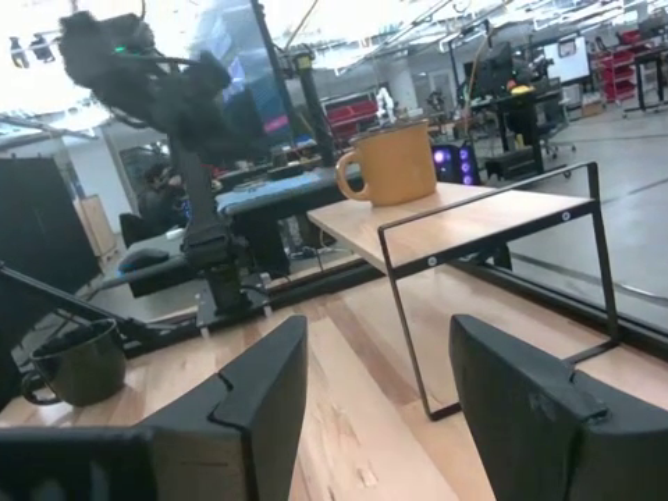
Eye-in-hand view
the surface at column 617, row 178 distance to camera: 406.2 cm
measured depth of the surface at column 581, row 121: 550.7 cm
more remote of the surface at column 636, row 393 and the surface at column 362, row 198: the surface at column 362, row 198
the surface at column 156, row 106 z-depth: 53.4 cm
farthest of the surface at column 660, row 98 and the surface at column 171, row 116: the surface at column 660, row 98
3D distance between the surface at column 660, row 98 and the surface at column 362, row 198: 614.9 cm
